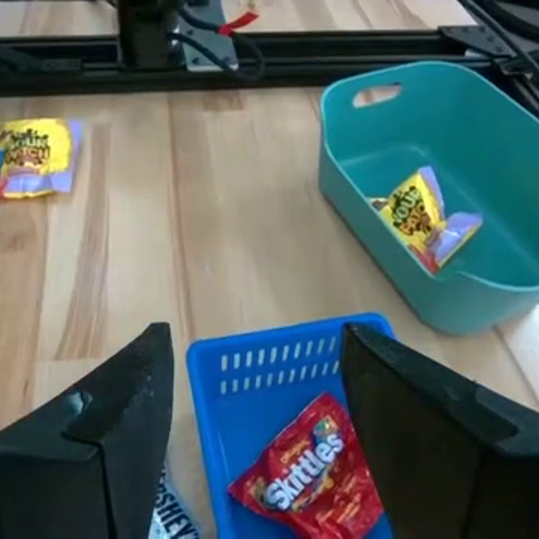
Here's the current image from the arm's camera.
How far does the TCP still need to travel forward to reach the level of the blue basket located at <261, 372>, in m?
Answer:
Approximately 0.148 m.
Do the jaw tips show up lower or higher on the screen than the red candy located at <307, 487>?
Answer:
Higher.
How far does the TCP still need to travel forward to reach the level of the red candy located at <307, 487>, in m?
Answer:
Approximately 0.103 m.
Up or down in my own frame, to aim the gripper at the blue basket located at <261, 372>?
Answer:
Down.
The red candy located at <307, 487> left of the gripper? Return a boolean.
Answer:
false
